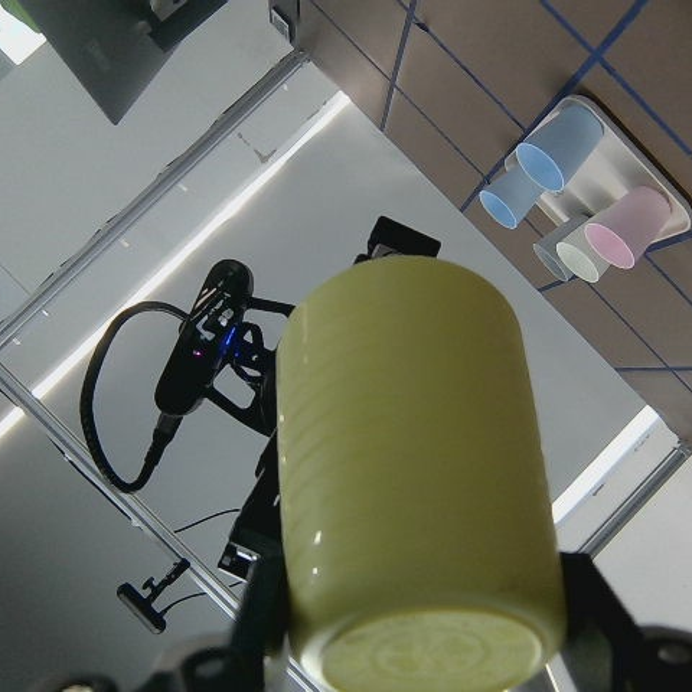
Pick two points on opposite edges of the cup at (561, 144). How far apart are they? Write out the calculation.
Physical span ≈ 6.7 cm
Endpoints: (542, 126), (582, 165)
Span in the image = sqrt((582 - 542)^2 + (165 - 126)^2) = 56 px
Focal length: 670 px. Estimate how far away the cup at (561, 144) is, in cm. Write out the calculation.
Depth = focal length * physical span / span in the image = 670 * 6.7 / 56 = 80.2 cm
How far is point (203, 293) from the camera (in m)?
0.355
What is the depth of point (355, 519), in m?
0.133
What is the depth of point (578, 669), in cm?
12.5
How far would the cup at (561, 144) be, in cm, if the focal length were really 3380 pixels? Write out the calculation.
Depth = focal length * physical span / span in the image = 3380 * 6.7 / 56 = 404.4 cm
